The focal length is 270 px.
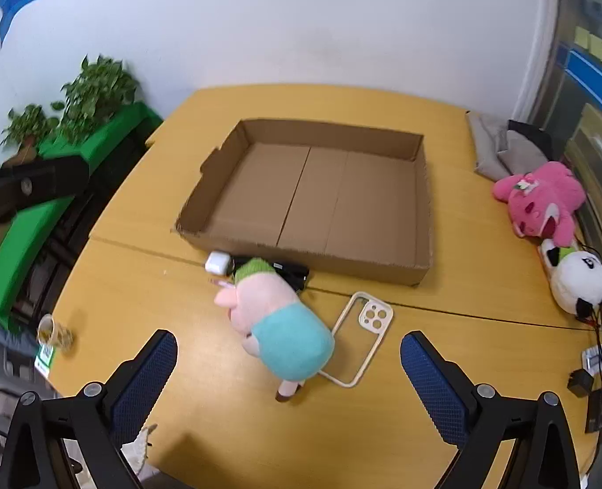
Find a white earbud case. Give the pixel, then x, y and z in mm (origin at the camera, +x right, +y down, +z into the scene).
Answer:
(217,262), at (-150, 32, 471)

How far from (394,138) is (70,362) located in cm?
89.2

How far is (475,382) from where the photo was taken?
1.077 feet

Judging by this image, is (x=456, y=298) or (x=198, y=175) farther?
(x=198, y=175)

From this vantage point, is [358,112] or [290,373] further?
[358,112]

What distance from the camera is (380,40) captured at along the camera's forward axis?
673mm

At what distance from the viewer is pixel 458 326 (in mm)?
386

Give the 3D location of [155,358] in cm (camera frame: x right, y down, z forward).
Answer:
(-5.3, 4.2, 8.3)

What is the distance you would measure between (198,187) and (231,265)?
0.175 metres

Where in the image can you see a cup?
(50, 333)

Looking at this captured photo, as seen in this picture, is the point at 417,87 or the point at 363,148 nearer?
the point at 363,148

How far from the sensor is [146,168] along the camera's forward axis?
69.1cm

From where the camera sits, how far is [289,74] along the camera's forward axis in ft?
2.856

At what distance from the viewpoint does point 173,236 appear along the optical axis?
53.7cm

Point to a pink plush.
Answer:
[542, 198]

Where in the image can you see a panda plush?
(579, 282)

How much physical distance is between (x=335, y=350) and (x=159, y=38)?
49.00 inches

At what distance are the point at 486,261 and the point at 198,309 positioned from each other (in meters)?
0.555

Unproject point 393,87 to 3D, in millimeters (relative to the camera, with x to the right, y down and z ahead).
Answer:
(336, -561, 813)

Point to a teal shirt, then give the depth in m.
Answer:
(282,322), 0.335 m

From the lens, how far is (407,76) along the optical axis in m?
0.759

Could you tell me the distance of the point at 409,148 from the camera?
0.572m

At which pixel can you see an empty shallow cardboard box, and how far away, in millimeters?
[319,196], 552 millimeters
